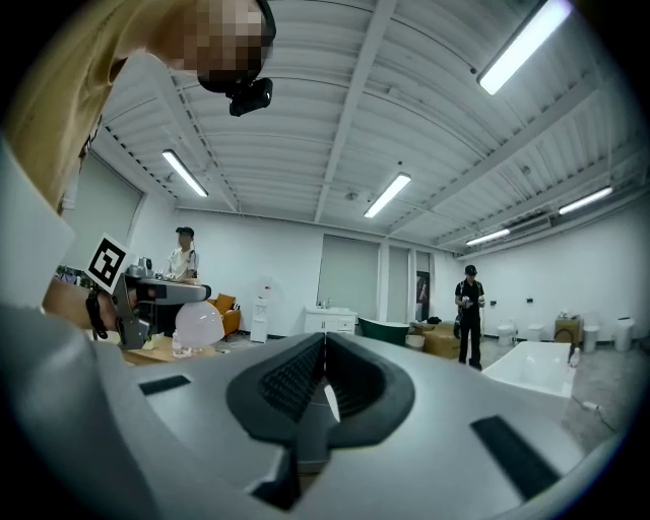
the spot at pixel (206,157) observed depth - 1.681m
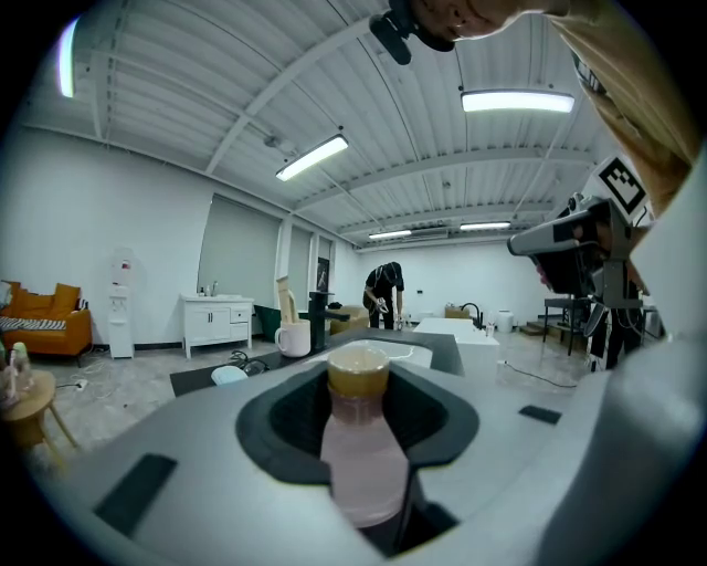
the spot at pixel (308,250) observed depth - 4.138m
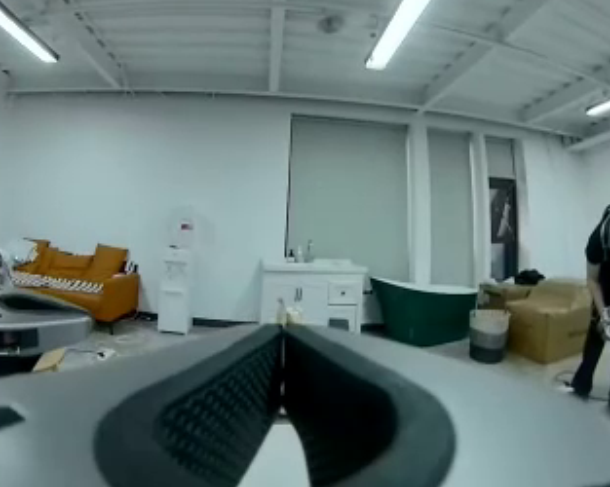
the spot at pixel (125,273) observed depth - 2.865m
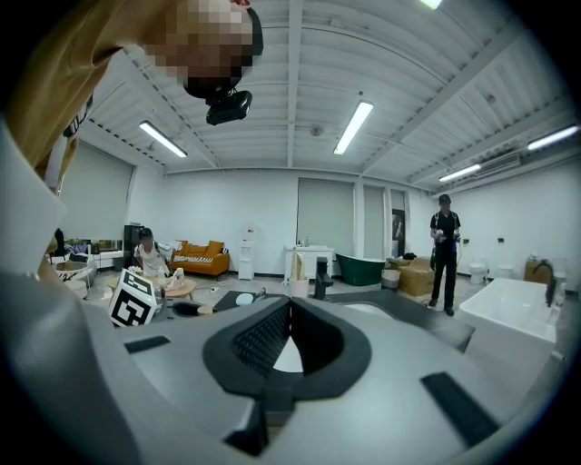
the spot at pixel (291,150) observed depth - 2.393m
